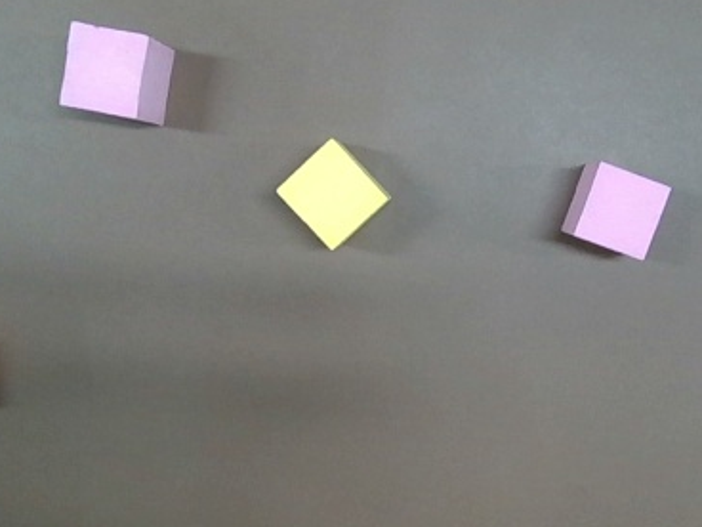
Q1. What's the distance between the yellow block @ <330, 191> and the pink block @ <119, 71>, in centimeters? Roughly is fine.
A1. 18 centimeters

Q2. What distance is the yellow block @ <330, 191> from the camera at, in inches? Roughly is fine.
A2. 22 inches

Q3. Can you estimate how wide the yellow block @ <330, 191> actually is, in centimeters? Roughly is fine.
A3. 6 centimeters

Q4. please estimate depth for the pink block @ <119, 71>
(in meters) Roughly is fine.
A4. 0.55 meters

